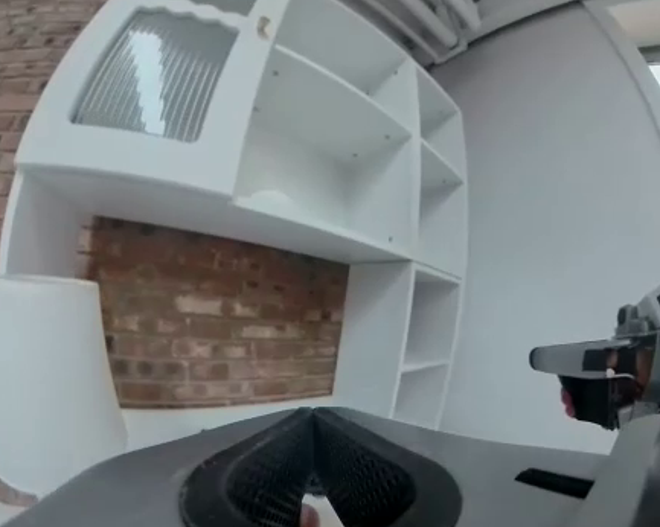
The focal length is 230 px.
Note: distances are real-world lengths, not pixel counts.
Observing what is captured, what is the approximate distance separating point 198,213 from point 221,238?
22.6 centimetres

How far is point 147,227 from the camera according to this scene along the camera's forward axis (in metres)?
0.47

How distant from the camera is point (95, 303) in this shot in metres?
0.15

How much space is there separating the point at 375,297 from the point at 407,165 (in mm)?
351

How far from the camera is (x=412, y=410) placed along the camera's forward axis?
70.0 centimetres

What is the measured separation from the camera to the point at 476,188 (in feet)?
3.08

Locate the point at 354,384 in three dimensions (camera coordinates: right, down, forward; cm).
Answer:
(7.5, 34.1, 60.2)

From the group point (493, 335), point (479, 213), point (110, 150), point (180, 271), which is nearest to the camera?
point (110, 150)

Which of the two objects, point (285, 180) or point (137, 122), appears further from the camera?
point (285, 180)

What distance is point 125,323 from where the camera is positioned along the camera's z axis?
0.42 meters

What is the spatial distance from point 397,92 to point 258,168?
0.48 meters

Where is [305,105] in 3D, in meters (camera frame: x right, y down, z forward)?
(-0.050, -0.374, 0.503)

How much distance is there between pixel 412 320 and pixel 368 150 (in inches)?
22.65

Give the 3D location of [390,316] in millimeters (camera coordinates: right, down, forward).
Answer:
(151, 127, 555)

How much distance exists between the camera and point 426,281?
2.391 feet

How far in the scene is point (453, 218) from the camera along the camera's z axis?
744 mm

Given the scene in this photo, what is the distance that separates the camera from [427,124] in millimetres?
863

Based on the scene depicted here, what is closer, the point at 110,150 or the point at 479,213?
the point at 110,150

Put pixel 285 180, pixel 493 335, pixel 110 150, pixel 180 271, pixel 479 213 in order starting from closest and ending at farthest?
pixel 110 150, pixel 180 271, pixel 285 180, pixel 493 335, pixel 479 213

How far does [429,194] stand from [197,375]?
3.109 feet

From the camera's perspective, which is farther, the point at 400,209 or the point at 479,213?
the point at 479,213

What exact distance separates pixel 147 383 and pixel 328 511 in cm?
51.9

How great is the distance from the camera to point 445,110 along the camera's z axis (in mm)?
774
